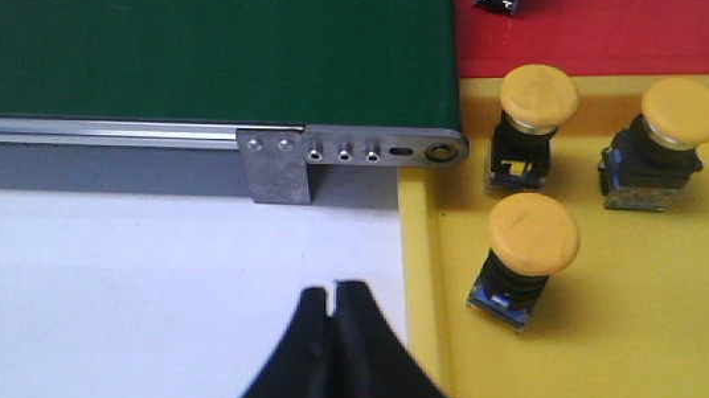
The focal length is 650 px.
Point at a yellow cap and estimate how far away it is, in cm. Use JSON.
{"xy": [535, 236], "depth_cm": 27.0}
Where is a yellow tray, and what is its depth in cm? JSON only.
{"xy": [626, 385], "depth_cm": 30.8}
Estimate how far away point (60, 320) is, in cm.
34.0
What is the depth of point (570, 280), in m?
0.34
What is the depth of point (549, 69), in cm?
32.2
